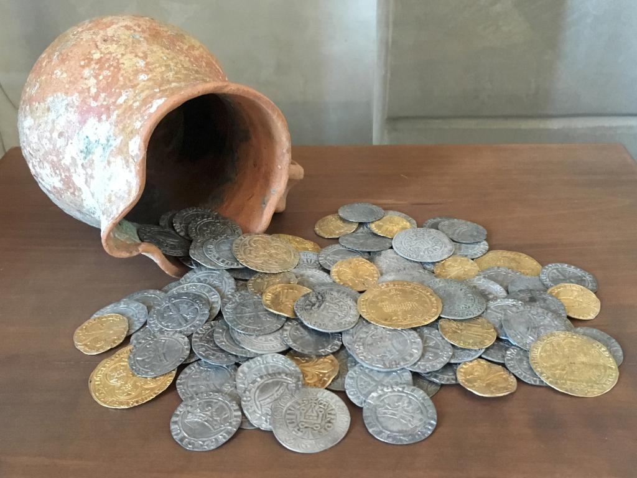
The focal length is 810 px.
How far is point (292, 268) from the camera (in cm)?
32.4
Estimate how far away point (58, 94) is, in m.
0.31
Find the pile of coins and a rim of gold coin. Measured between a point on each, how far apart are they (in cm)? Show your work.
Pile of coins: pixel (341, 328), depth ≈ 28.9 cm
Rim of gold coin: pixel (399, 304), depth ≈ 30.0 cm
Gap across the image ≈ 2.3 cm
Depth gap = 30.0 - 28.9 = 1.1 cm
Distance = √(gap across the image² + depth gap²) = √(2.3² + 1.1²) = 2.5 cm
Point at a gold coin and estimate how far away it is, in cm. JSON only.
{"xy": [574, 364], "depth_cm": 28.0}
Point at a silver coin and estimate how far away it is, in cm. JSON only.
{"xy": [310, 420], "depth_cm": 26.3}
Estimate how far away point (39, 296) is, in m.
0.32
